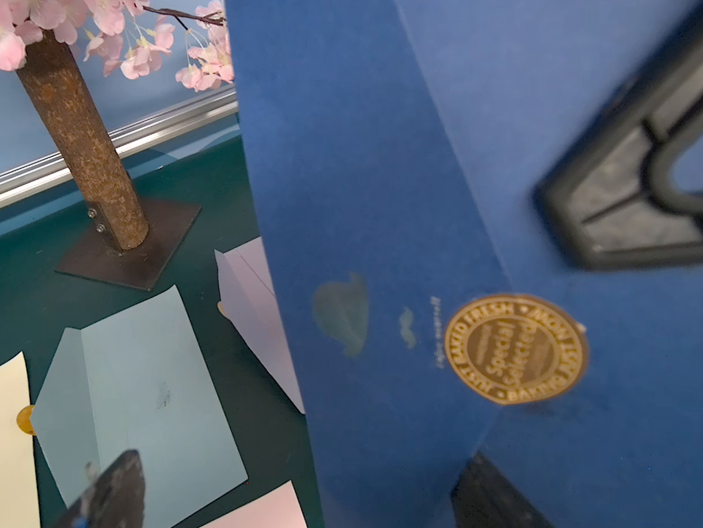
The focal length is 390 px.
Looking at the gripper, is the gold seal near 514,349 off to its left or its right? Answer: right
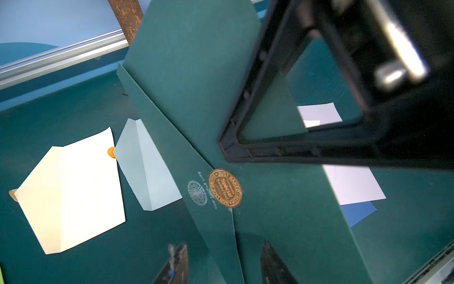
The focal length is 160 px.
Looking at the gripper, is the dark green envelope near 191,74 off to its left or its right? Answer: left
